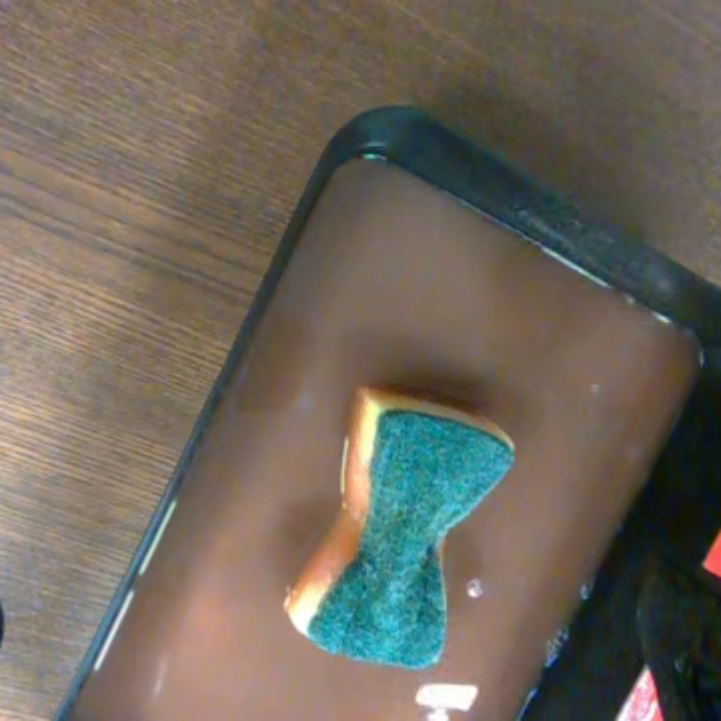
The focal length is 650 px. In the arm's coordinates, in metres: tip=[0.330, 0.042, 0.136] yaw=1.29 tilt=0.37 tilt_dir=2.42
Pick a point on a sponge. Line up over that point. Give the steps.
Sponge: at (427, 451)
Spot straight below the gripper: (258, 406)
Offset right in the image ≈ 0.056 m
Offset up in the image ≈ -0.012 m
Image right, in the arm's axes = (cos(yaw), sin(yaw)) = (cos(1.29), sin(1.29)) = (0.277, 0.961)
Image up, in the arm's axes = (-sin(yaw), cos(yaw)) = (-0.961, 0.277)
Move = offset right × image right + offset up × image up = 0.056 × (0.277, 0.961) + (-0.012) × (-0.961, 0.277) = (0.027, 0.050) m
Goal = tip + move = (0.330, 0.042) + (0.027, 0.050) = (0.357, 0.092) m
Distance to move = √(0.027² + 0.050²) = 0.057 m
Lined up before the move (within 0.02 m)? 0.057 ≥ 0.02, so no
